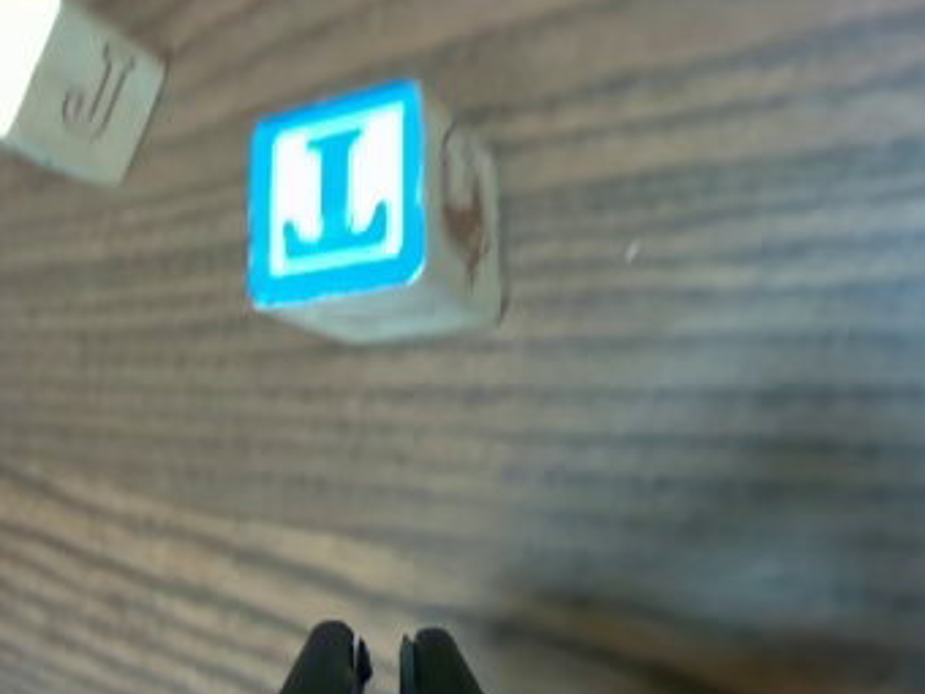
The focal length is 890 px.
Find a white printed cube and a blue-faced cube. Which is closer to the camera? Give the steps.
White printed cube: pixel (47, 83), depth ≈ 17.2 cm
Blue-faced cube: pixel (374, 175), depth ≈ 12.6 cm
Comparison: 12.6 < 17.2
Closer: blue-faced cube
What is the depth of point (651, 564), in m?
0.128
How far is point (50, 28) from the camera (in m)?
0.169
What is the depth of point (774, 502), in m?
0.122
